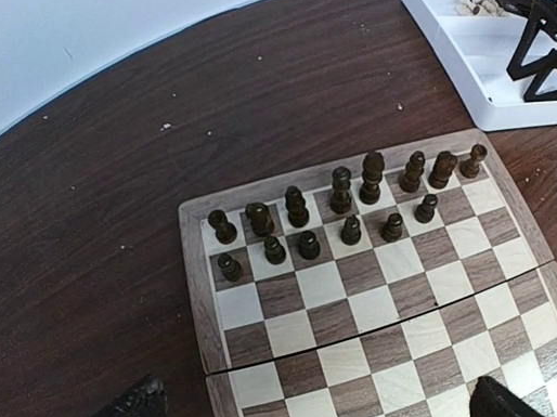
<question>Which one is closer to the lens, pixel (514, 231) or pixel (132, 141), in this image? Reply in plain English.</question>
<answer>Pretty sure it's pixel (514, 231).</answer>
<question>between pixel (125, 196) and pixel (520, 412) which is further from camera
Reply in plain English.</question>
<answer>My answer is pixel (125, 196).</answer>
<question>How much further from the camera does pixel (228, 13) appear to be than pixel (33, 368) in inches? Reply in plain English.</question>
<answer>7.9 inches more distance.</answer>
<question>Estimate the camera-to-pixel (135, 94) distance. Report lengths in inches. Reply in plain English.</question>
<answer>Looks like 16.5 inches.</answer>
